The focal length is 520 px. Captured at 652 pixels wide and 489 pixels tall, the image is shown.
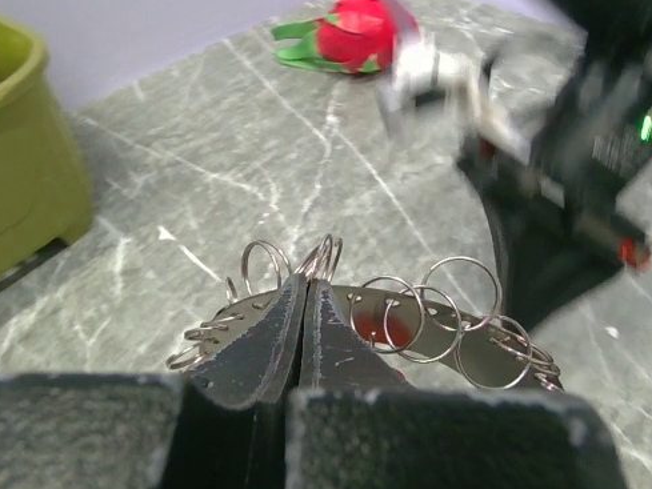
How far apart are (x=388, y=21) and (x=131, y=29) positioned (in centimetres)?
33.1

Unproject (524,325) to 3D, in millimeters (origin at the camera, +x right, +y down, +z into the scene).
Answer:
(119, 49, 312)

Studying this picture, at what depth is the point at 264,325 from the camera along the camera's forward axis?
0.105 meters

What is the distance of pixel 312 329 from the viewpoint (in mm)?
103

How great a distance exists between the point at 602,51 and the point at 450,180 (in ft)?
0.867

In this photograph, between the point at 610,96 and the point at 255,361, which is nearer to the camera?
the point at 255,361

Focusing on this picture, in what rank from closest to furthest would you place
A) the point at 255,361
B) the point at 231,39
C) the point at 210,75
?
the point at 255,361, the point at 210,75, the point at 231,39

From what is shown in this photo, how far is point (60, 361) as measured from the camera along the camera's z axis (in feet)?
1.327

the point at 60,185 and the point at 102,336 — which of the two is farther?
the point at 60,185

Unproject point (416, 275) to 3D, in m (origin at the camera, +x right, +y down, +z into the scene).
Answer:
(0.075, 0.025, 0.435)

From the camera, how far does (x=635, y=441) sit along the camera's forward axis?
0.330 meters

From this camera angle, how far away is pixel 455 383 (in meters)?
0.366

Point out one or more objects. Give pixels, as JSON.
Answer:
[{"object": "keyring", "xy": [440, 304]}]

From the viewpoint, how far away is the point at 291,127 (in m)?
0.591

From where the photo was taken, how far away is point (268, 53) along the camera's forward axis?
0.715 m

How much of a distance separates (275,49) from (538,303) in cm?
55.0

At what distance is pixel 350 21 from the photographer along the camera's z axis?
59.2cm

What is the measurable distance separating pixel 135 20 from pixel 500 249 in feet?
1.901
